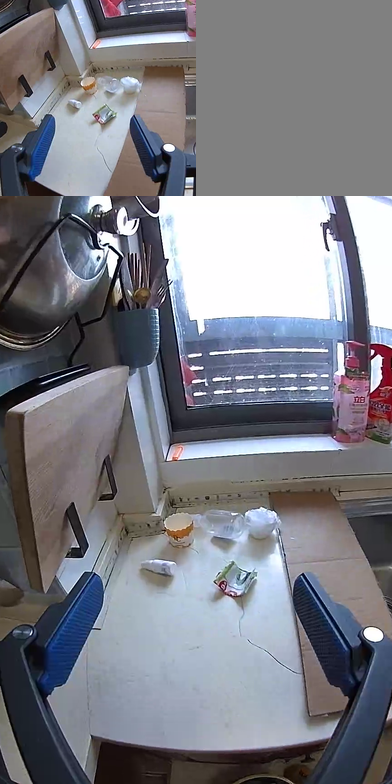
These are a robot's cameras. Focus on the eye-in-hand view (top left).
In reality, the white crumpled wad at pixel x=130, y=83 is 2.5 in wide.
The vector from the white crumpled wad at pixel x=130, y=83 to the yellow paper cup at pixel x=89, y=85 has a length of 6.2 in.
